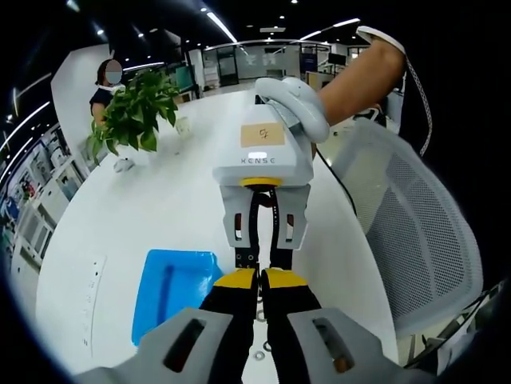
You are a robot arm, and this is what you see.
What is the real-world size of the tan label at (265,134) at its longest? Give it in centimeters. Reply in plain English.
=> The longest visible dimension of the tan label at (265,134) is 2.5 cm.
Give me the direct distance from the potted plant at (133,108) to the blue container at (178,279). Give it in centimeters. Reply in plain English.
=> Taking depth into account, the potted plant at (133,108) and the blue container at (178,279) are 46.9 cm apart.
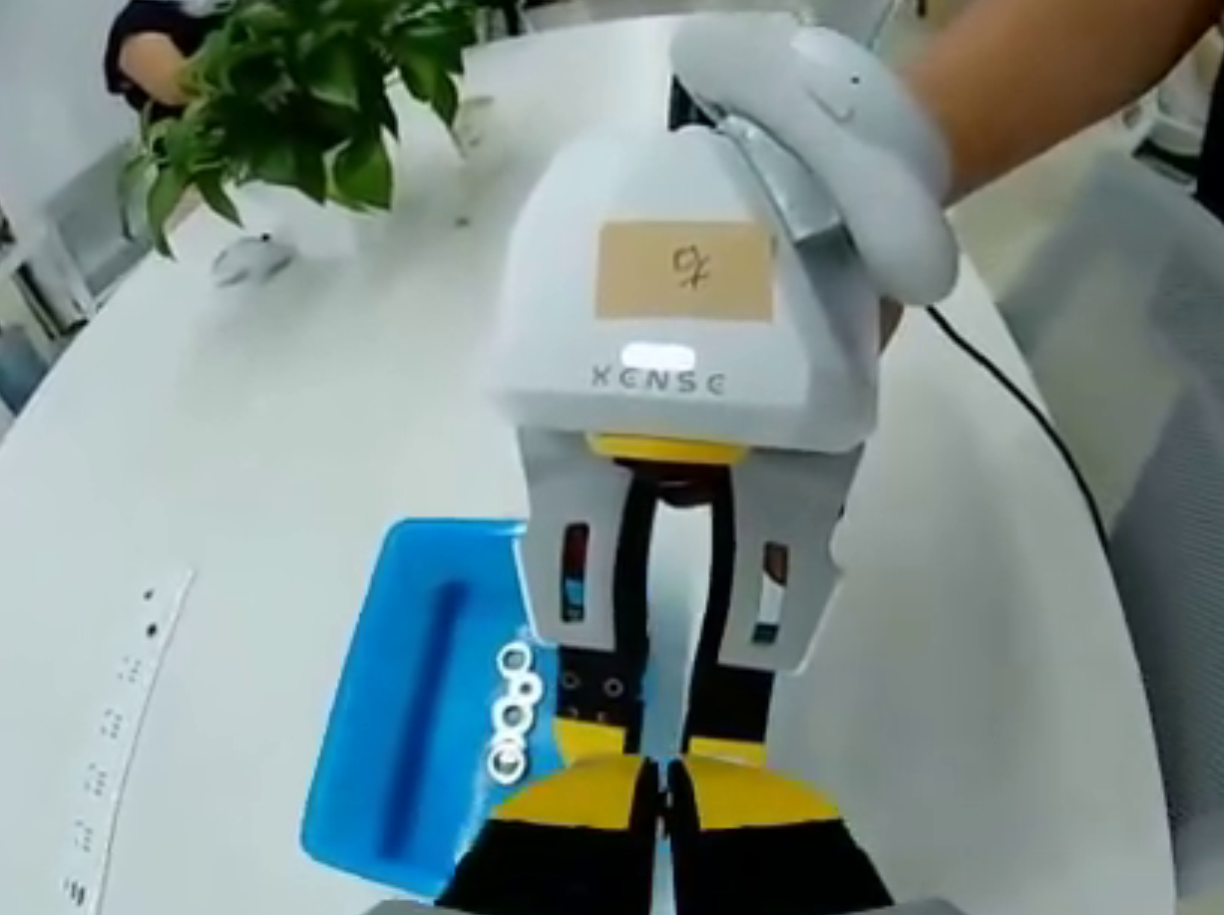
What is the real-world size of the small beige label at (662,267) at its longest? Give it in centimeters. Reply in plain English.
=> The longest visible dimension of the small beige label at (662,267) is 2.5 cm.
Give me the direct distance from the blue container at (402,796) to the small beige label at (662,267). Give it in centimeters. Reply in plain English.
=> Taking depth into account, the blue container at (402,796) and the small beige label at (662,267) are 26.8 cm apart.
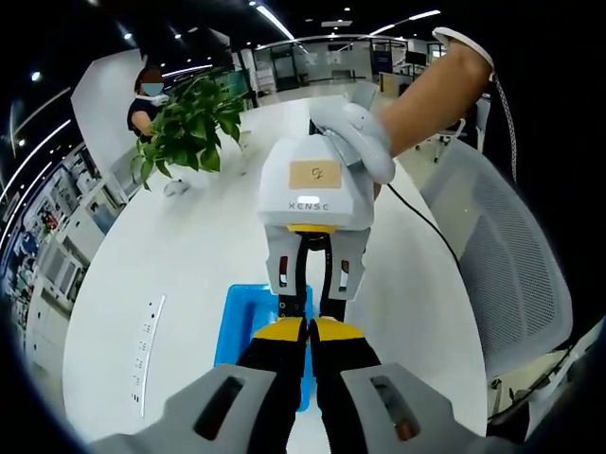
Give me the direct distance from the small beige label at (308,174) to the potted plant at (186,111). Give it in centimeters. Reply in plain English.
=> Taking depth into account, the small beige label at (308,174) and the potted plant at (186,111) are 56.5 cm apart.
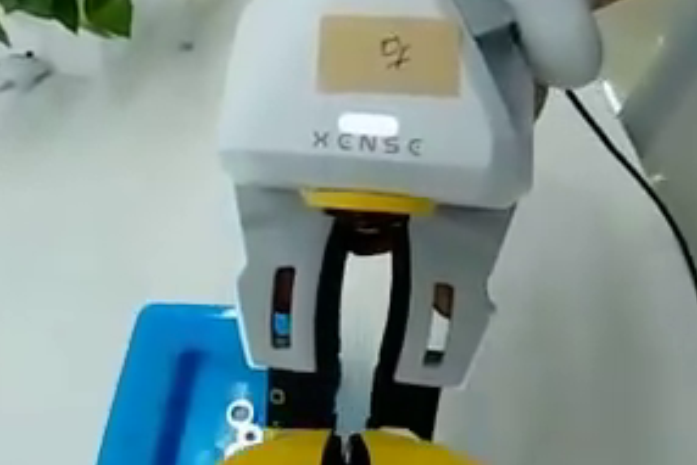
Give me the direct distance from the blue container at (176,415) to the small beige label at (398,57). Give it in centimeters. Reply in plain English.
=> Taking depth into account, the blue container at (176,415) and the small beige label at (398,57) are 28.6 cm apart.
